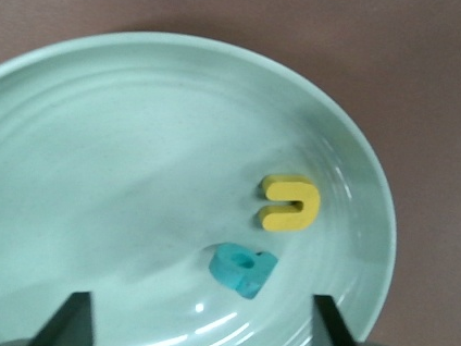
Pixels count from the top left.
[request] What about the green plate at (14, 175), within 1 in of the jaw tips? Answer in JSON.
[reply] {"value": false}
